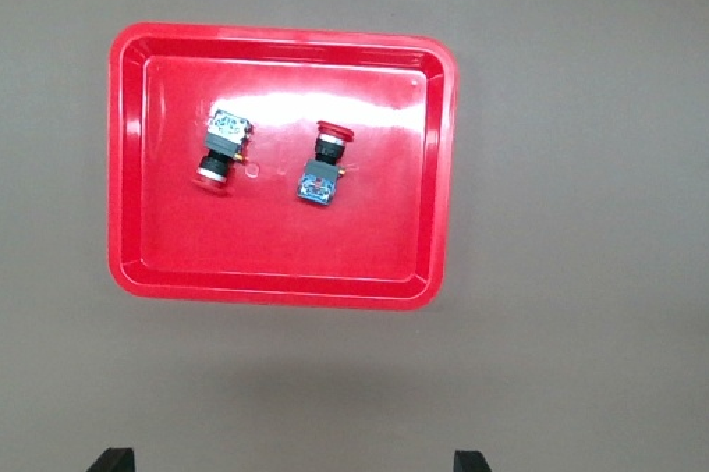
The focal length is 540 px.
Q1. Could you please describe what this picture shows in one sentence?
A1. Two small push-button switch parts with red caps lie in a glossy red tray on a plain grey surface.

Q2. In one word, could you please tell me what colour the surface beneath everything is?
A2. Grey

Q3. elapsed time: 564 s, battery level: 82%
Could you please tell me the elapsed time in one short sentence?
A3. The elapsed time is 564 s.

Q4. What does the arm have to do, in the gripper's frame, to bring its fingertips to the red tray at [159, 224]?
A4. The move is 16.6 cm left, 6.2 cm up and 39.6 cm forward.

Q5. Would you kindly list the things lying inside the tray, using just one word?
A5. Switches

